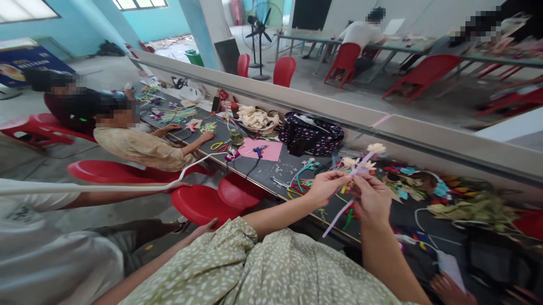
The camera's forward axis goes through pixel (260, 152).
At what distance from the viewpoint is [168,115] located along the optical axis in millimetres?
1202

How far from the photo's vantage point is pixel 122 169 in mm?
977

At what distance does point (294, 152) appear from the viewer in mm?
916

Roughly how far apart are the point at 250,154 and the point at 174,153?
49.0 cm

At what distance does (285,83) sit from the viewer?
1873mm

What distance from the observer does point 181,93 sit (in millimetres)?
1270

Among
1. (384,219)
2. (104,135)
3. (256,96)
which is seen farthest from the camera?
(256,96)

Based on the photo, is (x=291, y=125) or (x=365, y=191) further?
(x=291, y=125)

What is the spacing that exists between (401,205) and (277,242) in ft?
2.996

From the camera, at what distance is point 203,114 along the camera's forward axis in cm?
125.6

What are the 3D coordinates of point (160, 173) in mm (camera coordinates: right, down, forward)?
(-905, 249, 1208)

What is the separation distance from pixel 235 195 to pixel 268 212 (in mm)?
787

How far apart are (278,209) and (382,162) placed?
0.956 metres

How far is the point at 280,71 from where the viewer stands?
73.03 inches

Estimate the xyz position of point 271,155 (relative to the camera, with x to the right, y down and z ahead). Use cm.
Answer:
(7.7, 2.7, 91.8)

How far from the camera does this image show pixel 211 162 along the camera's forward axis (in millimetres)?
1621

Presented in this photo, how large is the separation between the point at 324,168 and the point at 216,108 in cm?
111.0

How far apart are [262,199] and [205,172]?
0.847 m

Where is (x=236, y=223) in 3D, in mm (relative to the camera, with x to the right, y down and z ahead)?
(-54, 216, 305)

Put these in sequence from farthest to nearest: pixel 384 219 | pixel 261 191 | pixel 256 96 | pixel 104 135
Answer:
pixel 261 191 → pixel 256 96 → pixel 104 135 → pixel 384 219

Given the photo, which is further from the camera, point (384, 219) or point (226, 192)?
point (226, 192)

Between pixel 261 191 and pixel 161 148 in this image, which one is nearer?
pixel 161 148

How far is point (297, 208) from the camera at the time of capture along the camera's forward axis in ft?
1.011
